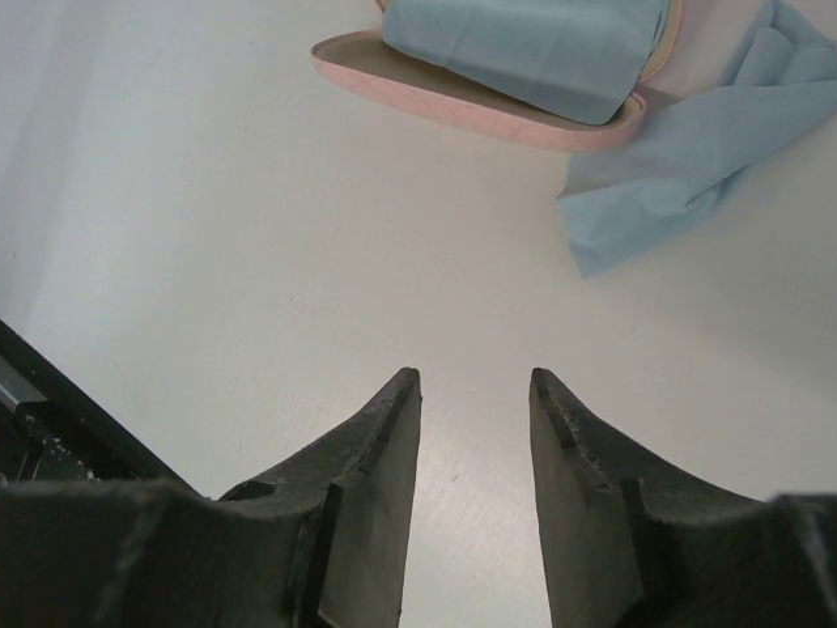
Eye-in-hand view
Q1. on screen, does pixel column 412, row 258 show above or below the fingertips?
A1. above

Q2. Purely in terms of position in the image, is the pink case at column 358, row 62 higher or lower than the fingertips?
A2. higher

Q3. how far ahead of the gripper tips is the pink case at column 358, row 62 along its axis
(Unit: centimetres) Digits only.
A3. 17.5

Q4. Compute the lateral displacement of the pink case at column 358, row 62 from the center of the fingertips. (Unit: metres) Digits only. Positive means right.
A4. -0.054

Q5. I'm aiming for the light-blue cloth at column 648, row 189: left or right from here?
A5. right

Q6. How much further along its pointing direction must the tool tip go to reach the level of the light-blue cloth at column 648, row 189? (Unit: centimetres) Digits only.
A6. 10.0

